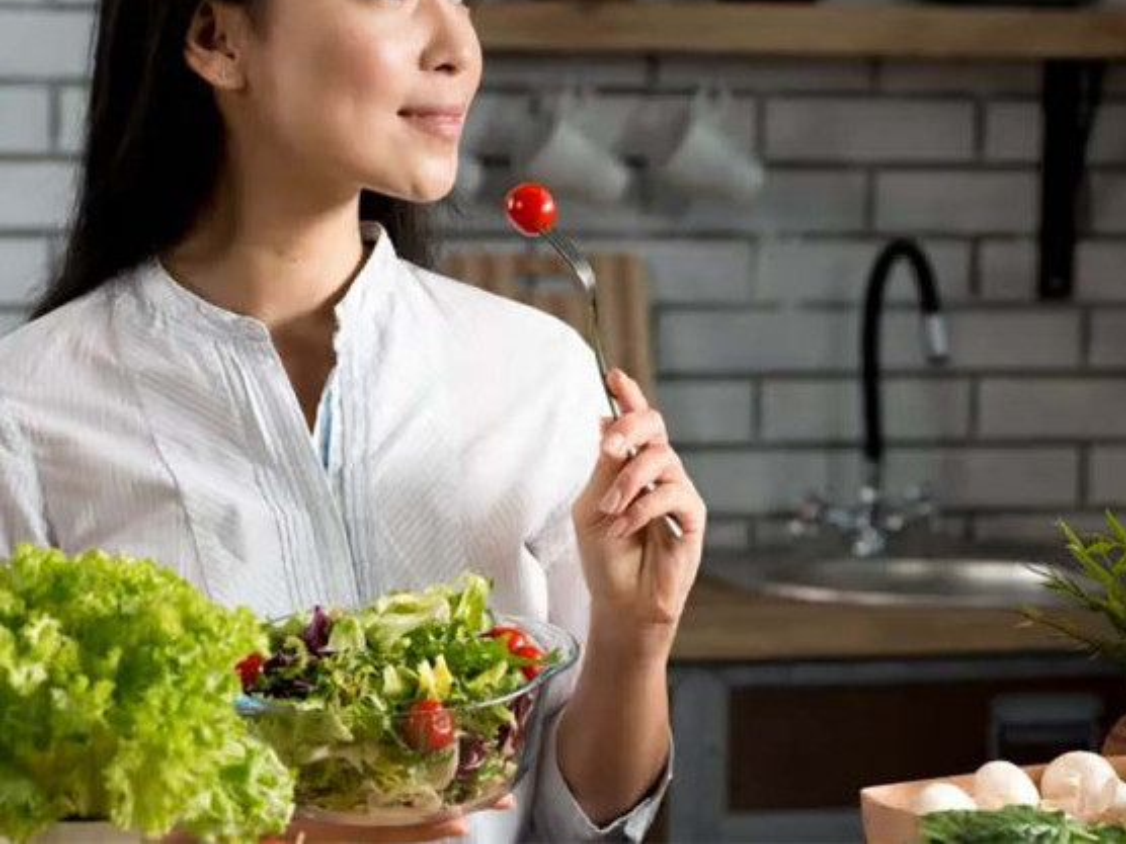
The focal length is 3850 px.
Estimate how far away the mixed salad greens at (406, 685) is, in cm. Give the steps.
Edge pixels: (240, 665), (572, 665)
Real size ≈ 18.6 cm
Size in pixels = 572 − 240 = 332 px
Depth = focal length × real size ÷ size in pixels = 3850 × 18.6 ÷ 332 = 215.7 cm
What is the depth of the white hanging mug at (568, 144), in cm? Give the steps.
Edge pixels: (568, 92), (568, 200)
Real size ≈ 11.1 cm
Size in pixels = 200 − 92 = 108 px
Depth = focal length × real size ÷ size in pixels = 3850 × 11.1 ÷ 108 = 395.7 cm
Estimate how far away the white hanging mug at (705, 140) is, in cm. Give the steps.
Edge pixels: (677, 136), (766, 179)
Real size ≈ 10.2 cm
Size in pixels = √((766 − 677)² + (179 − 136)²) = 99 px
Depth = focal length × real size ÷ size in pixels = 3850 × 10.2 ÷ 99 = 396.7 cm
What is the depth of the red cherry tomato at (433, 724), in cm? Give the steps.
Edge pixels: (430, 701), (430, 753)
Real size ≈ 2.8 cm
Size in pixels = 753 − 701 = 52 px
Depth = focal length × real size ÷ size in pixels = 3850 × 2.8 ÷ 52 = 207.3 cm
